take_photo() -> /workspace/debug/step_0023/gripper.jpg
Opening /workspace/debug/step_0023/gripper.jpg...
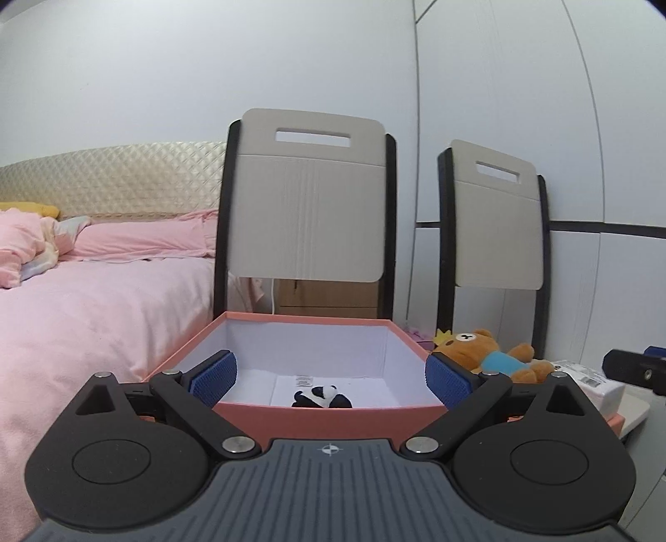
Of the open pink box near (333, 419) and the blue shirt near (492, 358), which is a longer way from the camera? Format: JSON {"result": "blue shirt"}
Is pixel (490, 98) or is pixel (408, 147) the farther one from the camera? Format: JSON {"result": "pixel (408, 147)"}
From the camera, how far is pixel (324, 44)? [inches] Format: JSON {"result_in": 52.6}
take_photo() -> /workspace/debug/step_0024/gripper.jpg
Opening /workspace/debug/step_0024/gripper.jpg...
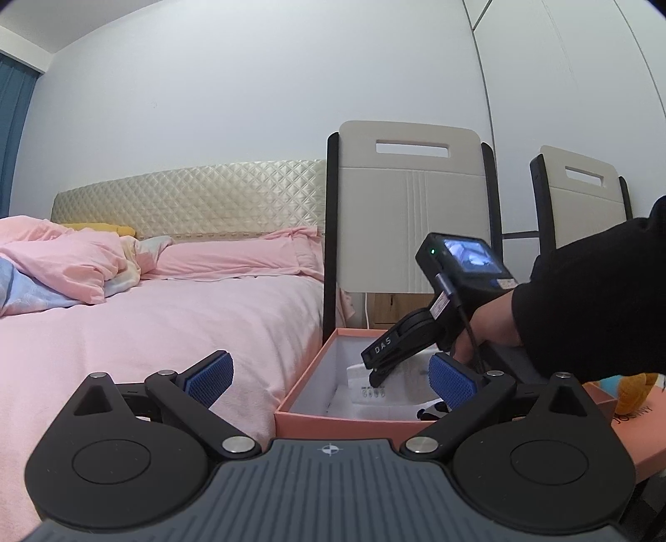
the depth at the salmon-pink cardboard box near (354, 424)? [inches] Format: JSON {"result_in": 8.0}
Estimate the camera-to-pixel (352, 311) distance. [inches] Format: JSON {"result_in": 47.3}
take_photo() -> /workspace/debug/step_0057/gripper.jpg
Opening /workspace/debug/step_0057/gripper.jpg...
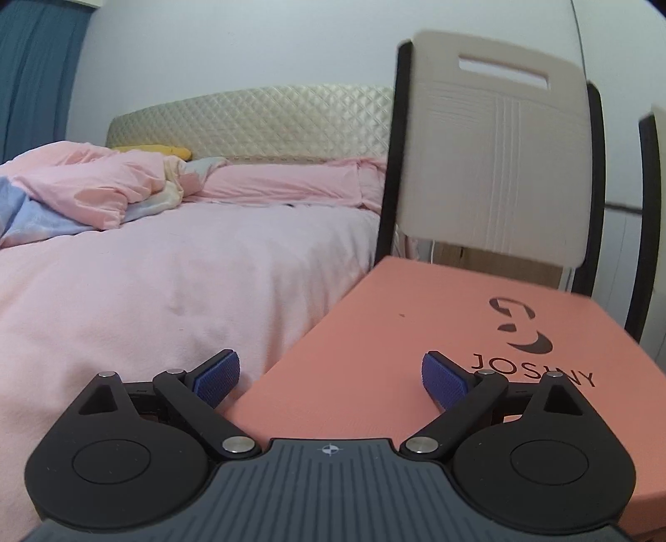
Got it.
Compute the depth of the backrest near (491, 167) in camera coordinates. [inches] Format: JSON {"result_in": 14.5}
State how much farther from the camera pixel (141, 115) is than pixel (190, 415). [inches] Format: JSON {"result_in": 51.3}
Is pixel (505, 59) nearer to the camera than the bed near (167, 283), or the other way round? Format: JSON {"result": "bed near (167, 283)"}
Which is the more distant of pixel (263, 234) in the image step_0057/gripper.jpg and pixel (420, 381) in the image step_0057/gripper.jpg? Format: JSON {"result": "pixel (263, 234) in the image step_0057/gripper.jpg"}
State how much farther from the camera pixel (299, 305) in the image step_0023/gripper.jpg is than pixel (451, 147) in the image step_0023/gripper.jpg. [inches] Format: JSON {"result_in": 16.7}
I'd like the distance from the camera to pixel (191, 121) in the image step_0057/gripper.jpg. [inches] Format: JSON {"result_in": 50.1}
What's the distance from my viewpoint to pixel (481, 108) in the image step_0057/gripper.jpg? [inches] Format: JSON {"result_in": 14.0}
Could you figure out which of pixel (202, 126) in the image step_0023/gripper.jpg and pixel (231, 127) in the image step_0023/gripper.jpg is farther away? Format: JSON {"result": "pixel (202, 126) in the image step_0023/gripper.jpg"}
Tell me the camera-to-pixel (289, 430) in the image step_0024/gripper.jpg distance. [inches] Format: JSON {"result_in": 8.3}
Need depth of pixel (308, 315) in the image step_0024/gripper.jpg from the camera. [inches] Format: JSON {"result_in": 20.1}
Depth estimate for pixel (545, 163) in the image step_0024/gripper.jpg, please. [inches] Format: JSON {"result_in": 20.8}
